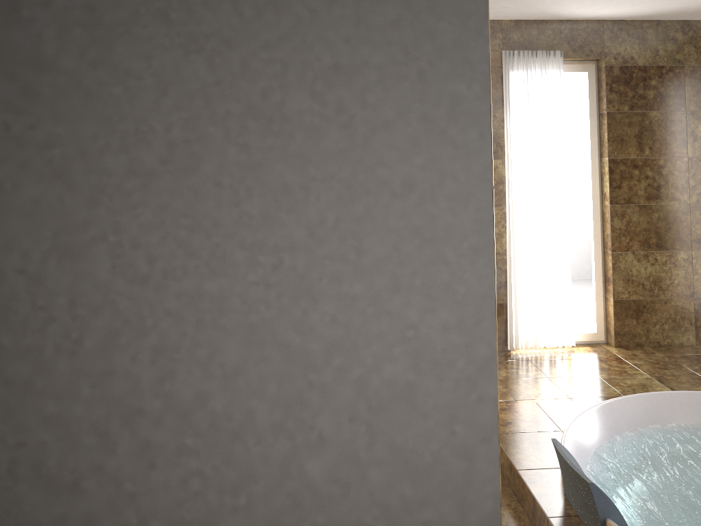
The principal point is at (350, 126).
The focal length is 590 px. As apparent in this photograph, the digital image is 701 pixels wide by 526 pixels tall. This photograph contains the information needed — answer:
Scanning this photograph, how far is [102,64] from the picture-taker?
0.58 meters

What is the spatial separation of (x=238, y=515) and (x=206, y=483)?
0.14 ft

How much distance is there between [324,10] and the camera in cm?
59

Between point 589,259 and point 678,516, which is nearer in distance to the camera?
point 678,516

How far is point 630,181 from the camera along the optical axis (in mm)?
4533

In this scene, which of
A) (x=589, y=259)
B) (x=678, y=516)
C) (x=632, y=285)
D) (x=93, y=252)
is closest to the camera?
(x=93, y=252)

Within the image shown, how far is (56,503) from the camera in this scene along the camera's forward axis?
0.55 m

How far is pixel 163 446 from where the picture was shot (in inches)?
22.1

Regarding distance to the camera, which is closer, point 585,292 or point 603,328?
point 603,328

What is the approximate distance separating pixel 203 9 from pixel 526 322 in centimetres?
434

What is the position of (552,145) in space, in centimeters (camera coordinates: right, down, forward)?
(153, 14, 450)

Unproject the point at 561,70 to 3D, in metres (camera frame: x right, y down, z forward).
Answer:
(1.62, -0.43, 4.54)

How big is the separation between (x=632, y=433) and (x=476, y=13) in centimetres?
312

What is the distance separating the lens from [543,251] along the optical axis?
443 cm

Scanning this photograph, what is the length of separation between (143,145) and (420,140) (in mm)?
271

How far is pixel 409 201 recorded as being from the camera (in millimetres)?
588

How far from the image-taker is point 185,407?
0.56 meters

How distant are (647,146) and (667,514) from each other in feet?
9.39

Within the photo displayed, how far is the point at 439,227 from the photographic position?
588 mm

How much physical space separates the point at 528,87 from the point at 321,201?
13.7 ft

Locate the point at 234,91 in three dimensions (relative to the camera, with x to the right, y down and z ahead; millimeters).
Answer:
(-114, -35, 582)

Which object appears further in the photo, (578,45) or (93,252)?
(578,45)

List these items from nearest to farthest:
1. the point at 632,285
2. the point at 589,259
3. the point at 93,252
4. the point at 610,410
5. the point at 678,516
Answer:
the point at 93,252 → the point at 678,516 → the point at 610,410 → the point at 632,285 → the point at 589,259
